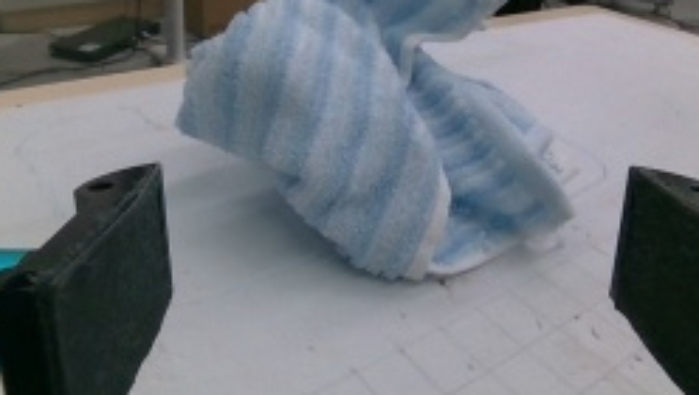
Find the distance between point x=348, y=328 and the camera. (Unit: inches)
8.9
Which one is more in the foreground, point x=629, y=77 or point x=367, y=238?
point x=367, y=238
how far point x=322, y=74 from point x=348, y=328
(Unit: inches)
4.0
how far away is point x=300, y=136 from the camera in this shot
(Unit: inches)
9.3
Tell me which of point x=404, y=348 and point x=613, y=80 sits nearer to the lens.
point x=404, y=348
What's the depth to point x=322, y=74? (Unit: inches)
9.8
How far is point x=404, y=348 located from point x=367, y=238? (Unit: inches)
1.8
